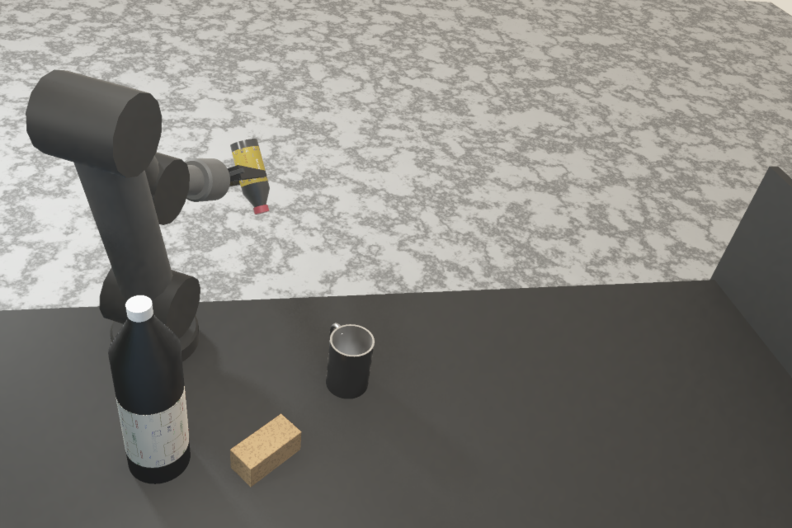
Of the spot at pixel (62, 134) and the mug at pixel (349, 368), which is a longer way from the camera? Tell me briefly.
I'd go with the mug at pixel (349, 368).

Check the photo: how much farther is the spot at pixel (758, 386) than the bottle at pixel (150, 394)? Tell me briefly.
0.43 m farther.

What's the camera's distance to the box at pixel (265, 450)? Tell me briefly.
1.06 m.

Which of the spot at pixel (110, 105) and the spot at pixel (201, 156) is at the greater distance from the camera? Tell me briefly.
The spot at pixel (201, 156) is deeper.

Determine whether the spot at pixel (255, 179) is located at a distance greater than 1 m from the camera. Answer yes or no.
yes

